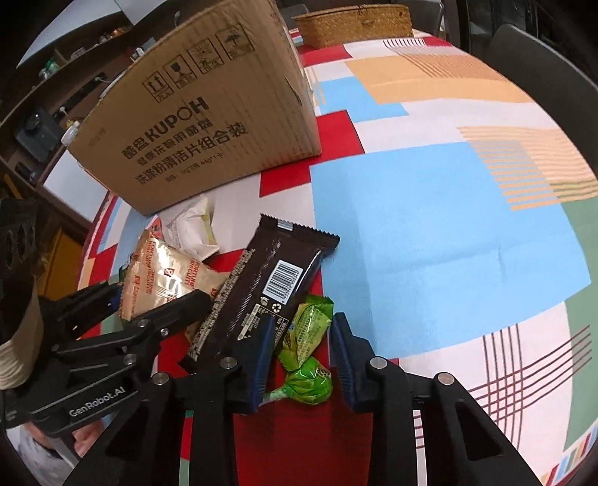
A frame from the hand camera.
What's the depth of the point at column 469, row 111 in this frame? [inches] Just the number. 6
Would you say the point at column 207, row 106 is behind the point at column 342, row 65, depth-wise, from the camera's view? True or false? False.
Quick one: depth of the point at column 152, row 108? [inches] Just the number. 5
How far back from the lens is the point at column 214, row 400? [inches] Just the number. 2
